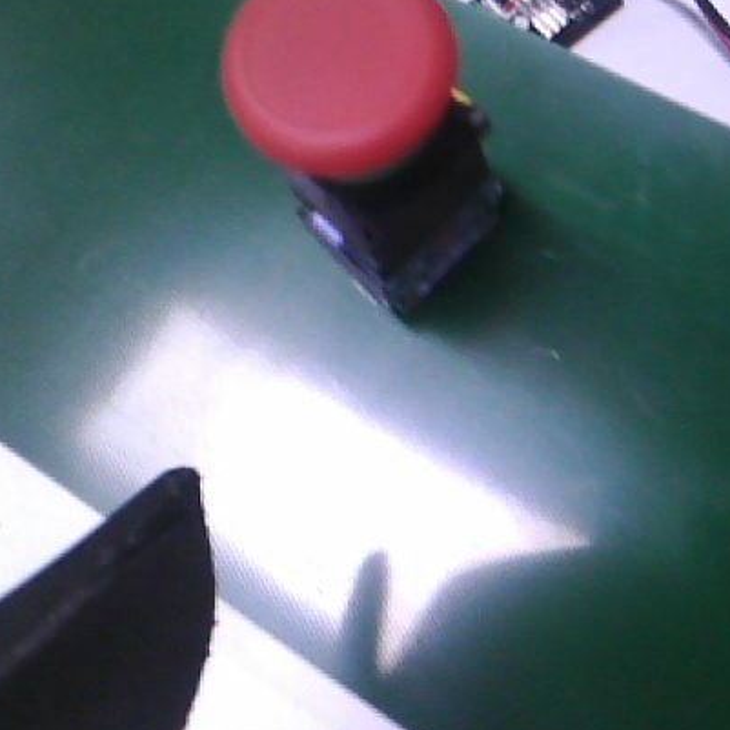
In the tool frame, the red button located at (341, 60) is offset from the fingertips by 0.9 in to the left, 2.2 in up and 1.3 in forward.
